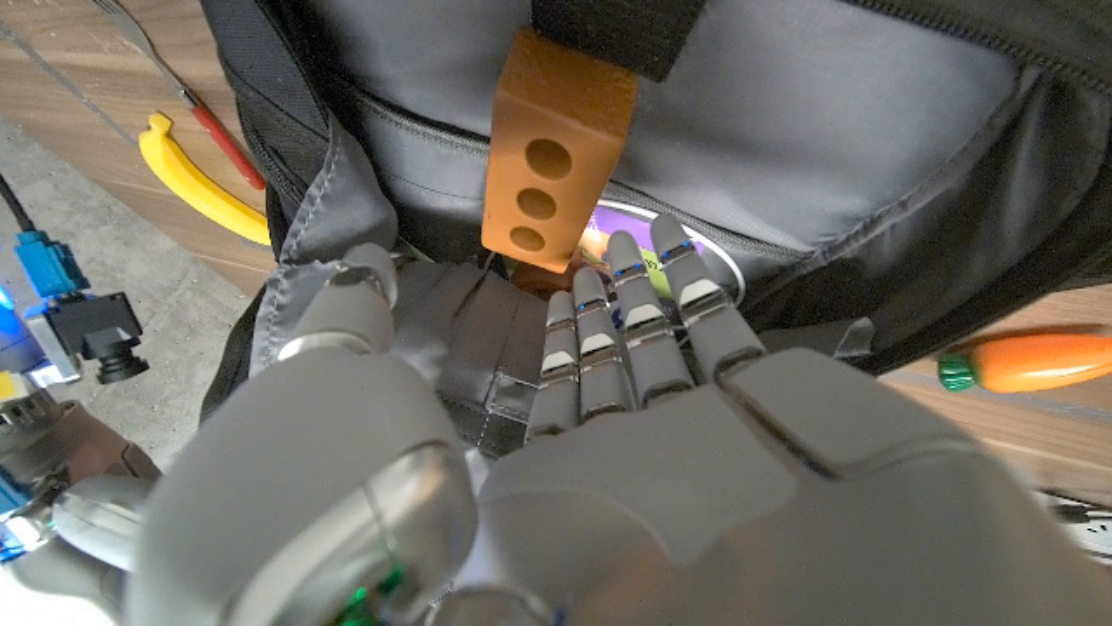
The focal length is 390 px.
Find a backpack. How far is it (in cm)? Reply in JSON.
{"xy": [866, 141], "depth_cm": 14.8}
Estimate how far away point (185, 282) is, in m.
0.69
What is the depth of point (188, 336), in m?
0.71
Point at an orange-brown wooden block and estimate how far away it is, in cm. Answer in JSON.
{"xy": [565, 96], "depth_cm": 14.8}
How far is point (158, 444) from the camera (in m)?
0.69
